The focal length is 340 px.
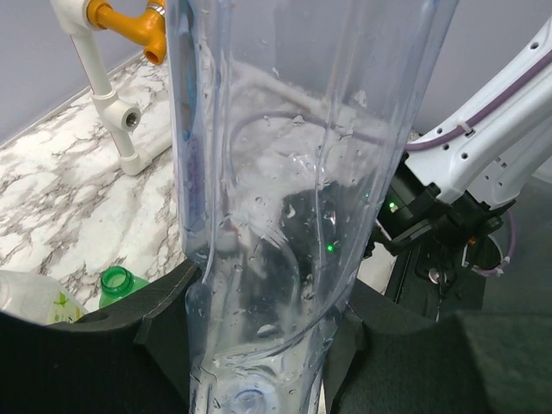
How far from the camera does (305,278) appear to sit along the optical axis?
0.09m

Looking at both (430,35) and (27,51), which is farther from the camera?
(27,51)

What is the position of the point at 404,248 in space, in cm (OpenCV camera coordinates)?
(12.9, 3.8, 34.4)

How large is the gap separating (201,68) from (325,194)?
3.8 centimetres

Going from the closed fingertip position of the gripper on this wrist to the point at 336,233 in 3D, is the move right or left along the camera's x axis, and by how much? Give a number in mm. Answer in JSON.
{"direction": "right", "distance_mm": 21}

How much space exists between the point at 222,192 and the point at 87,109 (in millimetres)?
745

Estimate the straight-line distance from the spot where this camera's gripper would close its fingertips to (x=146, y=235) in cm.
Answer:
44.1

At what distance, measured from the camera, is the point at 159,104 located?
2.356ft

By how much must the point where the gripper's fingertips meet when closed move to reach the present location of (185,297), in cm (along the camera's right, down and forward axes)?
(-2.1, 0.7, -5.0)

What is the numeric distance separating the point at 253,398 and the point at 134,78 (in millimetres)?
810

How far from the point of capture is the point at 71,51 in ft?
2.19

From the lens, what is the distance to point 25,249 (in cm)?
50.2

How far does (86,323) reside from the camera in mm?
68

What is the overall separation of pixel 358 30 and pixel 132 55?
896 millimetres

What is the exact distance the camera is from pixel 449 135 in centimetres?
30.2

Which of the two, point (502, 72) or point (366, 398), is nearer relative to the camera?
point (366, 398)

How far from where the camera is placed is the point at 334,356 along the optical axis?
97 millimetres

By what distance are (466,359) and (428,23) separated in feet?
0.18

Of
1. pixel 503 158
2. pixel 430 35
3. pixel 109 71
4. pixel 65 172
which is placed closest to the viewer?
pixel 430 35

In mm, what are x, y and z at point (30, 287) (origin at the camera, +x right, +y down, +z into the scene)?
(-217, 67, 292)

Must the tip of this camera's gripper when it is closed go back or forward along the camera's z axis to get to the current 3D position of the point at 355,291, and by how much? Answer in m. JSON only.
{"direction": "back", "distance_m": 0.055}

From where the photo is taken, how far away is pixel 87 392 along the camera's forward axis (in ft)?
0.18

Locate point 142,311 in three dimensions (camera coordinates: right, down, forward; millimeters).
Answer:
(-32, 24, 79)

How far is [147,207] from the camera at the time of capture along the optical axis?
1.866 feet

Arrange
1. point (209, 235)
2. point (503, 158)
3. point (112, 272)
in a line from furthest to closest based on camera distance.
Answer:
point (503, 158) > point (112, 272) > point (209, 235)

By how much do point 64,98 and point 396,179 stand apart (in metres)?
0.69

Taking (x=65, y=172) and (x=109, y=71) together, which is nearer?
(x=65, y=172)
